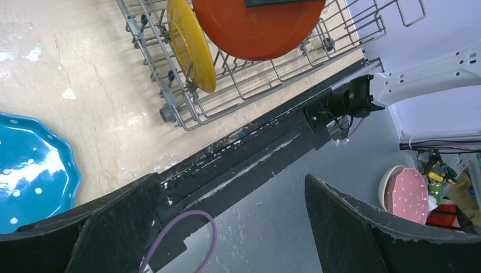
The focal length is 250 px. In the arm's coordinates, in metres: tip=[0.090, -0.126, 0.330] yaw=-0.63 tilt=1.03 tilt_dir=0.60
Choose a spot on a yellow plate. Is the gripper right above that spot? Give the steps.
Yellow plate: pixel (188, 38)
Spot straight below the gripper: (148, 168)
Gap right in the image ≈ 0.018 m
Gap up in the image ≈ 0.172 m
Image right, in the arm's axes = (cos(yaw), sin(yaw)) = (cos(-0.63), sin(-0.63)) = (0.808, -0.589)
Image up, in the arm's axes = (-sin(yaw), cos(yaw)) = (0.589, 0.808)
Move = gap right · image right + gap up · image up = 0.018 · (0.808, -0.589) + 0.172 · (0.589, 0.808) = (0.116, 0.128) m
New position = tip + move = (0.090, -0.126) + (0.116, 0.128) = (0.206, 0.002) m
Distance to move = √(0.116² + 0.128²) = 0.173 m
Lined up (within 0.02 m)? 0.173 ≥ 0.02, so no
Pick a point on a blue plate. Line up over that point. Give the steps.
Blue plate: pixel (41, 177)
Spot straight below the gripper: (148, 168)
Gap right in the image ≈ -0.148 m
Gap up in the image ≈ -0.014 m
Image right, in the arm's axes = (cos(yaw), sin(yaw)) = (cos(-0.63), sin(-0.63)) = (0.808, -0.589)
Image up, in the arm's axes = (-sin(yaw), cos(yaw)) = (0.589, 0.808)
Move = gap right · image right + gap up · image up = -0.148 · (0.808, -0.589) + (-0.014) · (0.589, 0.808) = (-0.128, 0.076) m
New position = tip + move = (0.090, -0.126) + (-0.128, 0.076) = (-0.038, -0.050) m
Distance to move = √((-0.128)² + 0.076²) = 0.149 m
Lined up already (within 0.02 m)? 0.149 ≥ 0.02, so no
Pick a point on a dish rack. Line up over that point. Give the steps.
Dish rack: pixel (241, 83)
Spot straight below the gripper: (148, 168)
Gap right in the image ≈ 0.184 m
Gap up in the image ≈ 0.182 m
Image right, in the arm's axes = (cos(yaw), sin(yaw)) = (cos(-0.63), sin(-0.63)) = (0.808, -0.589)
Image up, in the arm's axes = (-sin(yaw), cos(yaw)) = (0.589, 0.808)
Move = gap right · image right + gap up · image up = 0.184 · (0.808, -0.589) + 0.182 · (0.589, 0.808) = (0.256, 0.039) m
New position = tip + move = (0.090, -0.126) + (0.256, 0.039) = (0.346, -0.087) m
Distance to move = √(0.256² + 0.039²) = 0.259 m
Lined up already (within 0.02 m)? 0.259 ≥ 0.02, so no
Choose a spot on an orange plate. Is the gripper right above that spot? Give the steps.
Orange plate: pixel (257, 32)
Spot straight below the gripper: (148, 168)
Gap right in the image ≈ 0.073 m
Gap up in the image ≈ 0.154 m
Image right, in the arm's axes = (cos(yaw), sin(yaw)) = (cos(-0.63), sin(-0.63)) = (0.808, -0.589)
Image up, in the arm's axes = (-sin(yaw), cos(yaw)) = (0.589, 0.808)
Move = gap right · image right + gap up · image up = 0.073 · (0.808, -0.589) + 0.154 · (0.589, 0.808) = (0.150, 0.081) m
New position = tip + move = (0.090, -0.126) + (0.150, 0.081) = (0.240, -0.045) m
Distance to move = √(0.150² + 0.081²) = 0.170 m
Lined up (within 0.02 m)? 0.170 ≥ 0.02, so no
